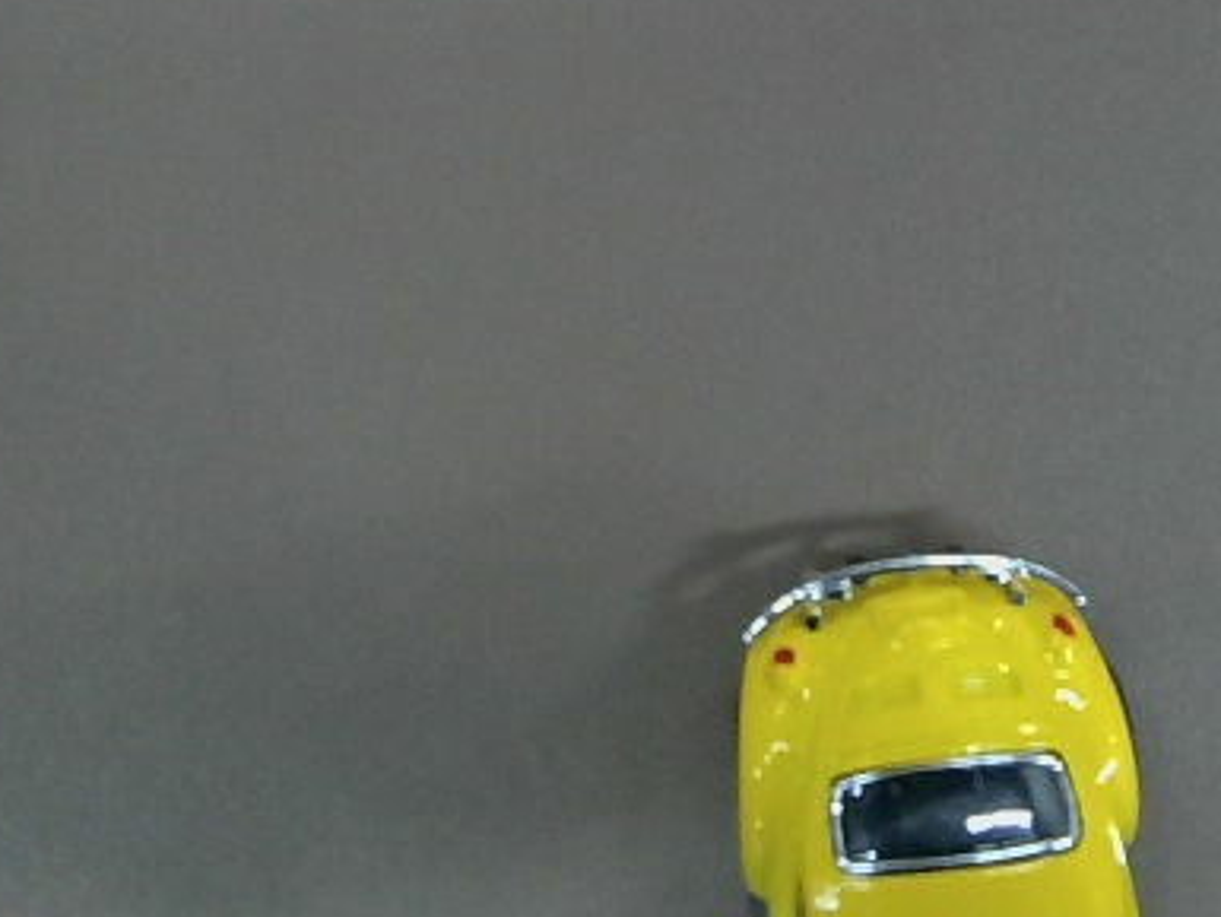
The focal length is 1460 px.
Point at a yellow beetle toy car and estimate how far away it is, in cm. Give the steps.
Pixel: (937, 769)
Endpoints: (740, 827), (1135, 805)
Span in the image = √((1135 - 740)² + (827 - 805)²) = 396 px
Actual span ≈ 4.4 cm
Distance from the camera = focal length × actual span / span in the image = 1460 × 4.4 / 396 = 16.2 cm
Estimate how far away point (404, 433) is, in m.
0.185
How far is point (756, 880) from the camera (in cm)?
16.6
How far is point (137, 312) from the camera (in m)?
0.183
